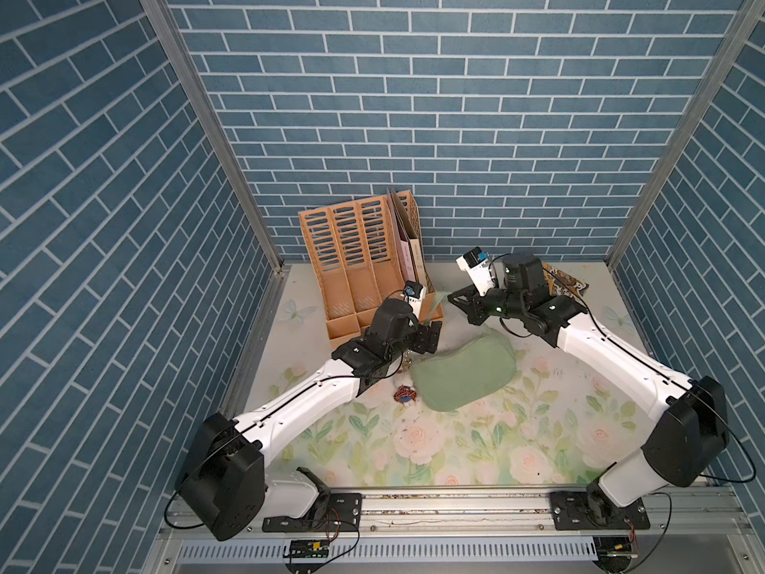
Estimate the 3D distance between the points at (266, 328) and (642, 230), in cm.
120.9
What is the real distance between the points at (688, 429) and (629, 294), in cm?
86.0
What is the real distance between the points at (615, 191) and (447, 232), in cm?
52.4
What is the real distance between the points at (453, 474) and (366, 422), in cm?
24.0
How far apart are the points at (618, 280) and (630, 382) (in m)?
0.870
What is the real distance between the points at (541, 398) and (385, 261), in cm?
65.6
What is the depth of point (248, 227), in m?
1.100
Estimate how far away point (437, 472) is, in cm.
80.7
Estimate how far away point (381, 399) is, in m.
0.917
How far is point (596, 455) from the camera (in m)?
0.837
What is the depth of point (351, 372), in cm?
55.8
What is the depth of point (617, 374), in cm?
50.3
